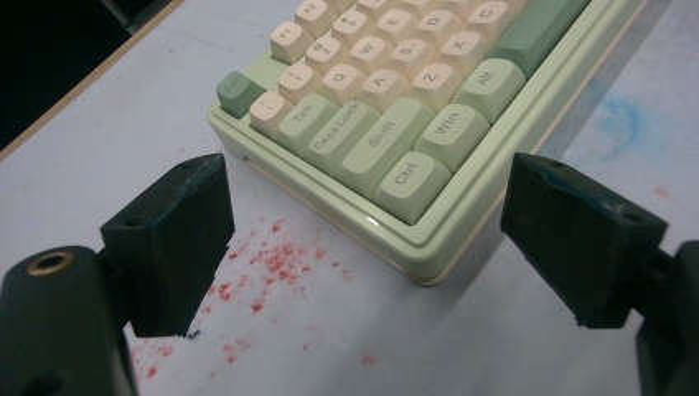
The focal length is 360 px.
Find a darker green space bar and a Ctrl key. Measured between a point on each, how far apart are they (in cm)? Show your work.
Darker green space bar: pixel (525, 45), depth ≈ 12.8 cm
Ctrl key: pixel (414, 183), depth ≈ 11.5 cm
Offset across the image ≈ 6.6 cm
Depth offset = 12.8 - 11.5 = 1.3 cm
Straight-line distance = √(offset across the image² + depth offset²) = √(6.6² + 1.3²) = 6.7 cm
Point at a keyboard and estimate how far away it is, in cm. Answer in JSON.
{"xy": [381, 111], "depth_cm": 14.1}
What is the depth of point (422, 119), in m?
0.130
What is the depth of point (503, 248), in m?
0.122
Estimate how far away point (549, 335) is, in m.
0.104
